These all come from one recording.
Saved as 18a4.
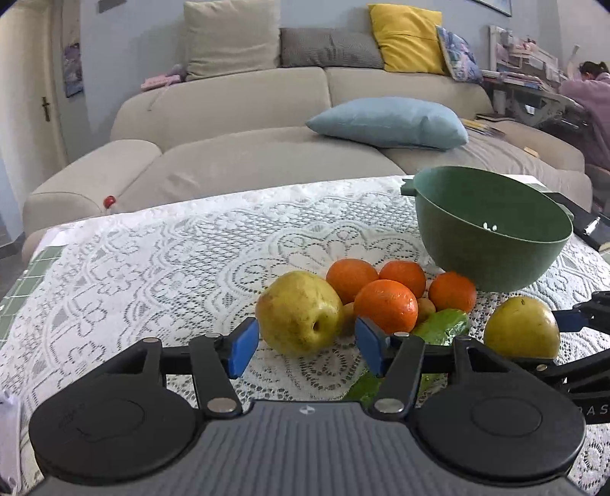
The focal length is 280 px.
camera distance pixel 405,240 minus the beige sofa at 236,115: -71.5cm
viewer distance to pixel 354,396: 15.1cm
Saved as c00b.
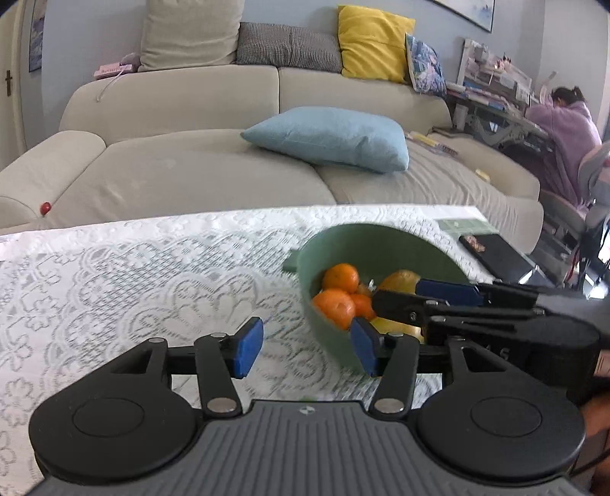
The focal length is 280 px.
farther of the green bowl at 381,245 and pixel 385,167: pixel 385,167
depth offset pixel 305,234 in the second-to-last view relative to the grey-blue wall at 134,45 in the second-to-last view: -55.5cm
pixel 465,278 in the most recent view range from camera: 29.3cm
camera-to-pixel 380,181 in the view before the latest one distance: 51.2cm
